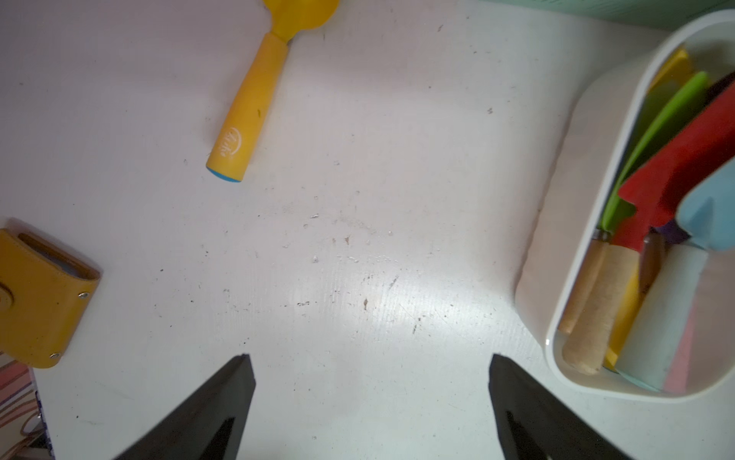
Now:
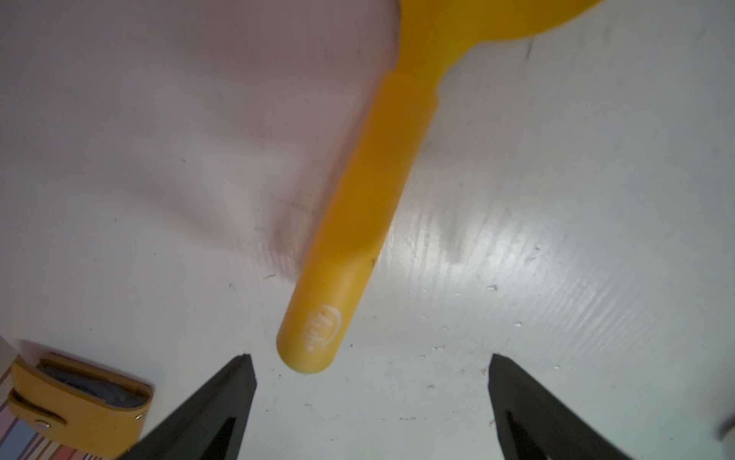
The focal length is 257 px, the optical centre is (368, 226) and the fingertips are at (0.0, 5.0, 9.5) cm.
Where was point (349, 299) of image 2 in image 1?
[246, 131]
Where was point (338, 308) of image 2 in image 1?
[240, 132]
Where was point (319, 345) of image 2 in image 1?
[228, 153]
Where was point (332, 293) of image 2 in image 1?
[237, 120]
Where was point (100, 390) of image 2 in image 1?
[59, 263]
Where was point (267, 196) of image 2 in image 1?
[210, 97]
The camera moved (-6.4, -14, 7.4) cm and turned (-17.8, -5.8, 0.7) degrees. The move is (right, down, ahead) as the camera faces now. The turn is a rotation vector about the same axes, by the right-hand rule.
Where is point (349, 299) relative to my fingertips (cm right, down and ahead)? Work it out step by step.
Same point in image 1: (246, 131)
Lens distortion: small
With the camera's turn undone = (246, 131) rotated by (17.8, 5.8, -0.7) degrees = (256, 34)
Parallax in y = 34 - 299 = -265 px
Pixels from centre = 34 - 226 = -192 px
Depth = (focal length · move down - pixels from centre · move ahead) / parallax = (257 · (-14) - (-192) · 7.4) / (-265) = (-3598 - (-1420.8)) / (-265) = -2177.2 / (-265) = 8.2 cm
Right of the camera = (x - centre x) · depth / focal length = (349 - 368) · 8.2 / 257 = -0.6 cm
Down from the camera = (y - centre y) · depth / focal length = (299 - 226) · 8.2 / 257 = 2.3 cm
From the fingertips = (right, down, depth) - fingertips = (-0.6, 2.3, 8.2) - (0.0, 5.0, 9.5) = (-0.6, -2.7, -1.3) cm
Between the fingers? no
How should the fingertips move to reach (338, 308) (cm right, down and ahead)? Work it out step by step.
Same point in image 1: (240, 132)
Lens distortion: small
With the camera's turn undone = (240, 132) rotated by (17.8, 5.8, -0.7) degrees = (250, 36)
Parallax in y = 36 - 308 = -272 px
Pixels from centre = 36 - 226 = -190 px
Depth = (focal length · move down - pixels from centre · move ahead) / parallax = (257 · (-14) - (-190) · 7.4) / (-272) = (-3598 - (-1406)) / (-272) = -2192 / (-272) = 8.1 cm
Right of the camera ≈ -1.0 cm
Down from the camera ≈ 2.4 cm
From the fingertips = (right, down, depth) - fingertips = (-1.0, 2.4, 8.1) - (0.0, 5.0, 9.5) = (-1.0, -2.6, -1.4) cm
Between the fingers? no
